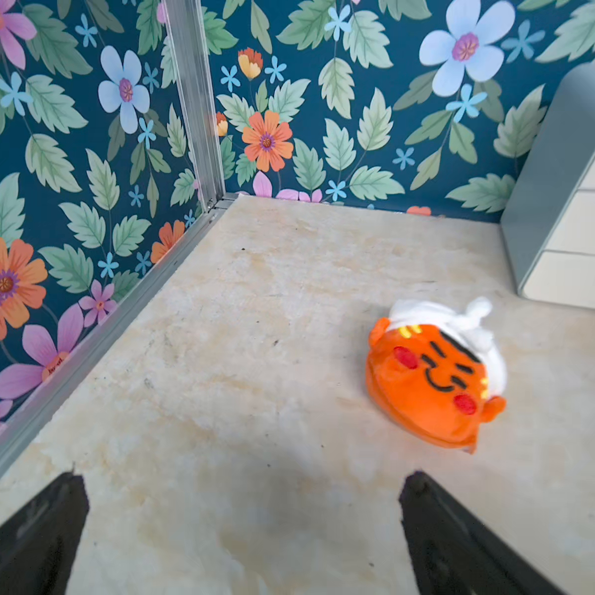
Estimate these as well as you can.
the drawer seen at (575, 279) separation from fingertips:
376 millimeters
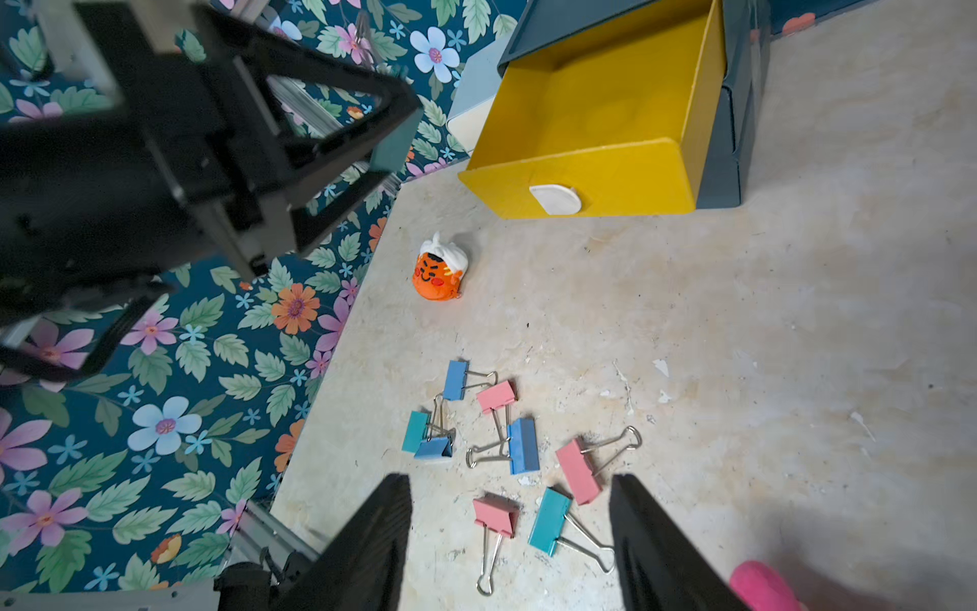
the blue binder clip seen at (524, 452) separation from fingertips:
294 millimeters
